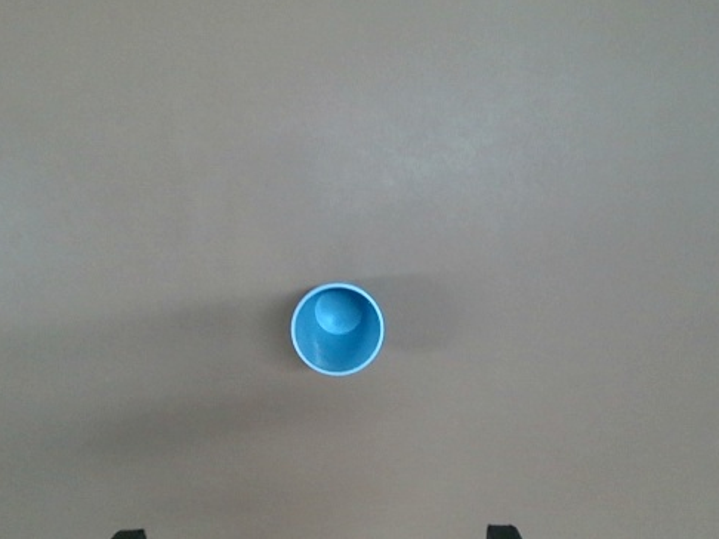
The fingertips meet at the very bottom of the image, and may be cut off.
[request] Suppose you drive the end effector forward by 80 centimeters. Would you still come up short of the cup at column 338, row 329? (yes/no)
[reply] no
